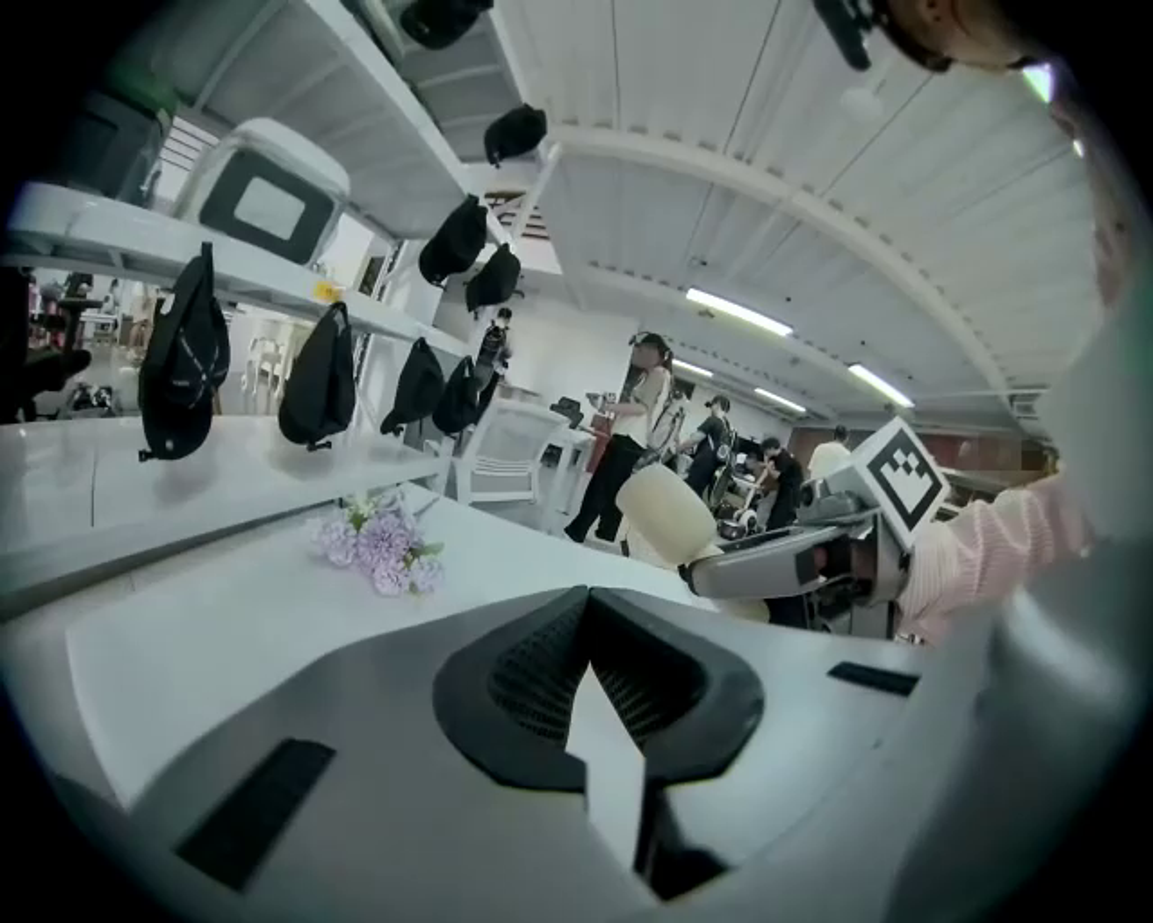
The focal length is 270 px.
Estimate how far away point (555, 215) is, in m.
2.114
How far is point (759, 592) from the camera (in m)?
0.131
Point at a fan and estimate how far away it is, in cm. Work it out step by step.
Position in the image: (662, 516)
Edges: (646, 541), (696, 494)
Apparent size = sqrt((696 - 646)^2 + (541 - 494)^2) = 69 px
True size ≈ 4.4 cm
Distance = focal length * true size / apparent size = 270 * 4.4 / 69 = 17.2 cm
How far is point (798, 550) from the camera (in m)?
0.127
